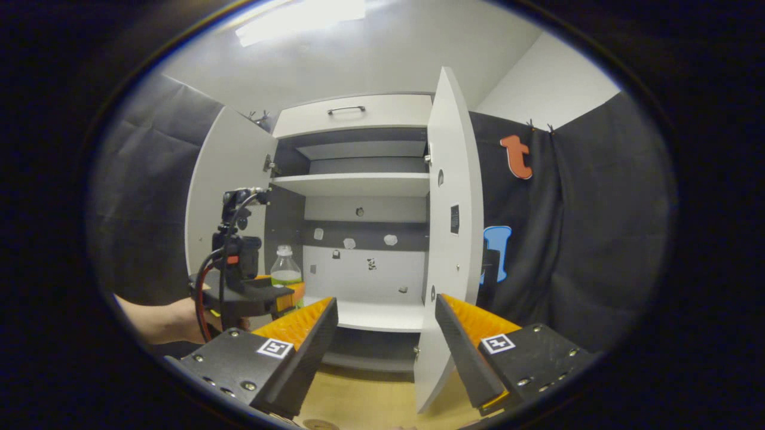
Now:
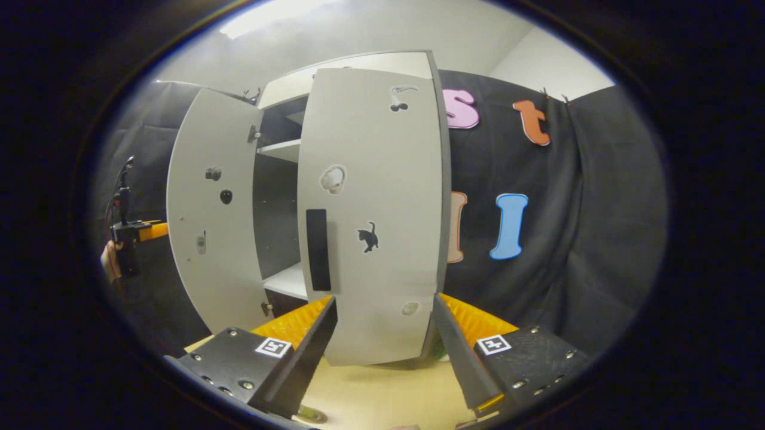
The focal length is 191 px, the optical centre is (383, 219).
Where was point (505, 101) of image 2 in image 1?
[493, 138]
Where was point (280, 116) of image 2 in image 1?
[291, 148]
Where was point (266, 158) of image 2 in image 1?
[278, 189]
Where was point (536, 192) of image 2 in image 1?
[519, 223]
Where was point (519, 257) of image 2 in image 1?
[505, 281]
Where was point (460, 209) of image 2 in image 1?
hidden
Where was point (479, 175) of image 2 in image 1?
hidden
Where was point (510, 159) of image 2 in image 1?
[495, 194]
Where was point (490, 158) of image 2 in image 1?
hidden
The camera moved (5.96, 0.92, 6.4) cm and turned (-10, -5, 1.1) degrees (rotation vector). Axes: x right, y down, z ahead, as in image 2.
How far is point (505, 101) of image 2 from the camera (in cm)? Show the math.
Same point in image 1: (493, 138)
Lens distortion: too large to triangulate
Estimated depth ≈ 56.6 cm
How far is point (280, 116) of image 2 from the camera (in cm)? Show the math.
Same point in image 1: (291, 148)
Lens distortion: too large to triangulate
Estimated depth ≈ 47.8 cm
